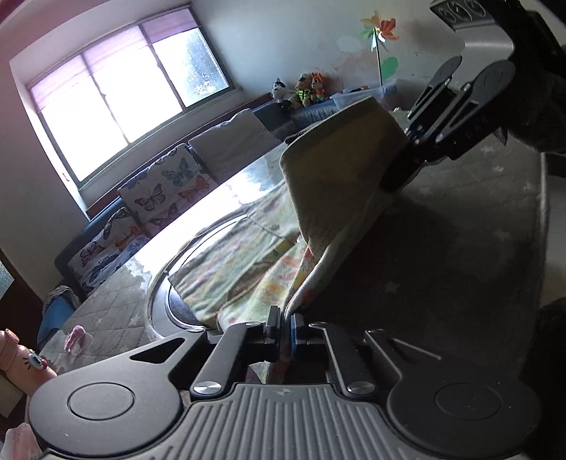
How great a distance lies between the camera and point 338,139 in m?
0.176

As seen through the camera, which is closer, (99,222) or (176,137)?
(99,222)

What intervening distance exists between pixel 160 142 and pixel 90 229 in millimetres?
1235

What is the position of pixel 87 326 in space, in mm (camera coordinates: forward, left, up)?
(415, 410, -161)

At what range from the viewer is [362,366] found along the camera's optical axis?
7.2cm

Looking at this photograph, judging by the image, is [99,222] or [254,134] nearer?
[99,222]

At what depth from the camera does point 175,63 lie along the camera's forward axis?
7.382 ft

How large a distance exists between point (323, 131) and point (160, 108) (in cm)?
293.0

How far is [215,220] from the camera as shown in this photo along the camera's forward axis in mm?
513

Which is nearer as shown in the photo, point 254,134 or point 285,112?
point 254,134

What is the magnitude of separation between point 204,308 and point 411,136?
11.47 inches

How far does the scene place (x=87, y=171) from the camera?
79.87 inches

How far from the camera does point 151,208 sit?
165.0cm

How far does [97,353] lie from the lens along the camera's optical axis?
1.069 ft

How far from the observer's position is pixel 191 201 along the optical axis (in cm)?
175.1

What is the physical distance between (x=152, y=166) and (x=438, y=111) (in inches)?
73.60

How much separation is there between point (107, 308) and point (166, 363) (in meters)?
0.497

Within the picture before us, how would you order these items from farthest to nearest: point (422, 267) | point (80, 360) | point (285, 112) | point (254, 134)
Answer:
point (285, 112)
point (254, 134)
point (80, 360)
point (422, 267)

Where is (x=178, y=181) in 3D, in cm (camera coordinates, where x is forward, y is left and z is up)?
(171.9, 75.5, 47.5)

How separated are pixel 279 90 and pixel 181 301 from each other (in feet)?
7.727

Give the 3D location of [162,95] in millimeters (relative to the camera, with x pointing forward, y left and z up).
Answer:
(2292, 1342, 1676)

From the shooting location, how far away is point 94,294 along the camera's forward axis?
0.520 metres

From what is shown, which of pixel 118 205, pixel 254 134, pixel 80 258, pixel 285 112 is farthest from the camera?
pixel 285 112
